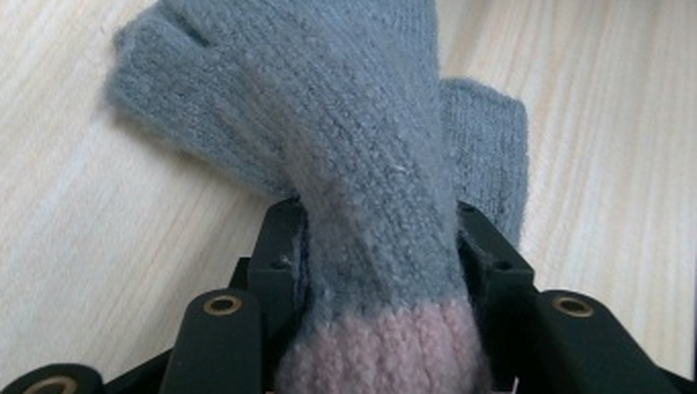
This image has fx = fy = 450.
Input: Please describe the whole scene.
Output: A black gripper is around a soft, ribbed knitted item that is mostly grey with a pink section near the bottom of the view. Beneath it is a pale surface with a wood-grain pattern.
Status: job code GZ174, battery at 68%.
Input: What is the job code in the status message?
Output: The job code is GZ174.
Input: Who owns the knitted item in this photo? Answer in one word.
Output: Unknown
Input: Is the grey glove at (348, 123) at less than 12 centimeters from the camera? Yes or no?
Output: yes
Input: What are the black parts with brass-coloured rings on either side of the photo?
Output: They are parts of the gripper's fingers.
